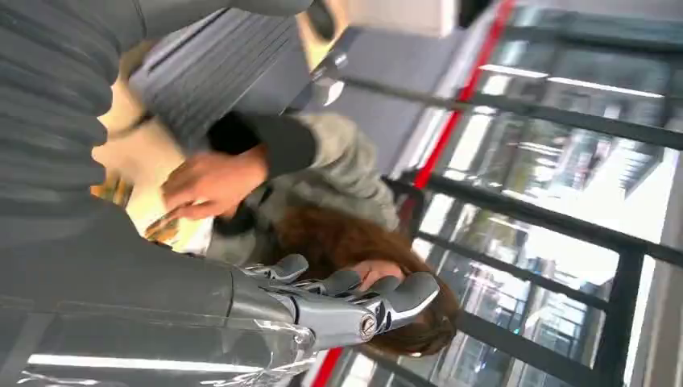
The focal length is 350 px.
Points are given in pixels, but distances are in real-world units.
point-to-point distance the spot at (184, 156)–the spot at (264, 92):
21.4cm.
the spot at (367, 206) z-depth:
82.0cm.
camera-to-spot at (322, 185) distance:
85.7cm.
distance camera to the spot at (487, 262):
335.2cm.
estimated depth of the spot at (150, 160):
53.9cm.
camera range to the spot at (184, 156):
58.5cm.
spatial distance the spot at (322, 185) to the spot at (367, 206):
12.6cm.
